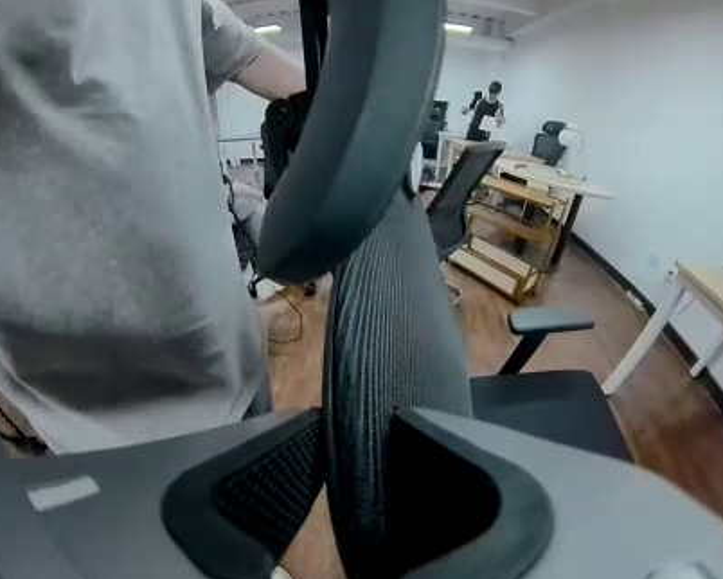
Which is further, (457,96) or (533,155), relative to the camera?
(457,96)

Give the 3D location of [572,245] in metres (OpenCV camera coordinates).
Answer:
(2.213, -0.444, 2.391)

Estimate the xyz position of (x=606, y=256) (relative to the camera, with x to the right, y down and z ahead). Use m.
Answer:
(2.268, -0.287, 1.984)

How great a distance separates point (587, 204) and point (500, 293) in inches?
65.93

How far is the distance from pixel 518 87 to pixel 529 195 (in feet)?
11.49

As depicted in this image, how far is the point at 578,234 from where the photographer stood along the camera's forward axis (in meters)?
2.37

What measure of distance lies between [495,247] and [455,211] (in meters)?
0.79

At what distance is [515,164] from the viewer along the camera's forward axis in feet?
6.14

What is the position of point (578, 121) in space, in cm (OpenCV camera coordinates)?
(235.6, -180.0, 215.9)

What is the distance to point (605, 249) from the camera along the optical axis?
199.9 cm

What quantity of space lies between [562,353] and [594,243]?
1.62 meters

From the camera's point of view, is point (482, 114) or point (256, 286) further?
point (482, 114)

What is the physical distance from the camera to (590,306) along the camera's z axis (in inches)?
63.91

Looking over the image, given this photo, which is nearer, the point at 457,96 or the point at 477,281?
the point at 477,281

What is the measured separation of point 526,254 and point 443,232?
131.0 cm

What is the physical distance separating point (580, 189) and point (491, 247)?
2.469 feet

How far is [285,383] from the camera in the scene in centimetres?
121.8

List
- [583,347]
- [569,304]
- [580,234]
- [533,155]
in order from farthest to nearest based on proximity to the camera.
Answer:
[533,155], [580,234], [569,304], [583,347]

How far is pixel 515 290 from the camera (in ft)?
5.19

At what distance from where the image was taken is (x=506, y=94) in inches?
142.09

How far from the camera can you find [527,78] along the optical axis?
293.5 centimetres

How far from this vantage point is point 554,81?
2391 mm

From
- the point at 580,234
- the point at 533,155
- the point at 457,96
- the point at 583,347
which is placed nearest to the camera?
the point at 583,347
